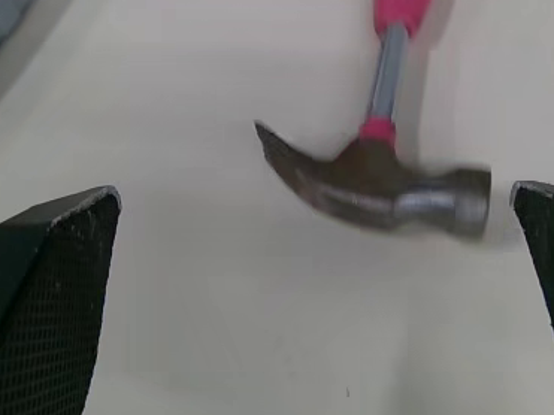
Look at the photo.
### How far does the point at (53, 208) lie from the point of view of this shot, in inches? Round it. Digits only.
3

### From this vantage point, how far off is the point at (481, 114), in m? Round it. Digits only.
0.17

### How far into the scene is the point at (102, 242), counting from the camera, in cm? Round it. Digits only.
9

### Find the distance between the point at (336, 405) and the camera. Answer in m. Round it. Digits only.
0.14

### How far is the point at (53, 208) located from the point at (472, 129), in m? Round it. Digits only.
0.13

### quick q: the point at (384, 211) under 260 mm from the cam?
yes

